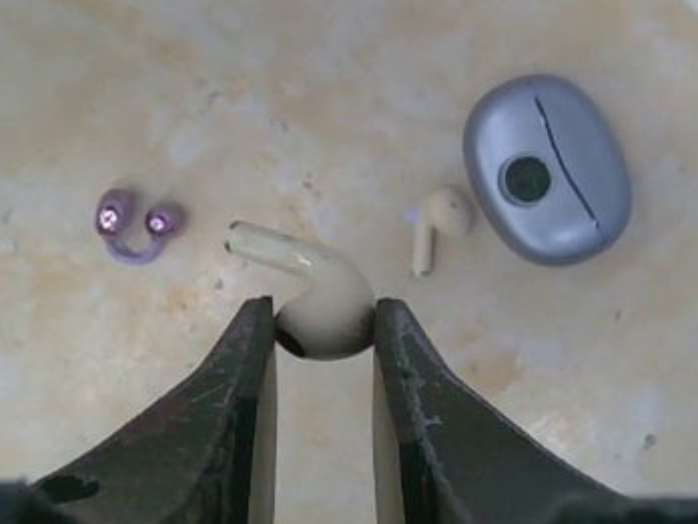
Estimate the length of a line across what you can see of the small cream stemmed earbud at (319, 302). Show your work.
Actual size: about 2.4 cm
Edges: (278, 231), (350, 356)
Size in pixels = sqrt((350 - 278)^2 + (356 - 231)^2) = 144 px
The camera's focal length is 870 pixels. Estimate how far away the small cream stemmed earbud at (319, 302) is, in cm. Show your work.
Depth = focal length * actual size / size in pixels = 870 * 2.4 / 144 = 14.5 cm
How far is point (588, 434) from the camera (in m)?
0.30
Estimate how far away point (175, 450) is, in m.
0.08
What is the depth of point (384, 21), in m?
0.31
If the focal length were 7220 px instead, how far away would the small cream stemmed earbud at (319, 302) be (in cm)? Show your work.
Depth = focal length * actual size / size in pixels = 7220 * 2.4 / 144 = 120.3 cm
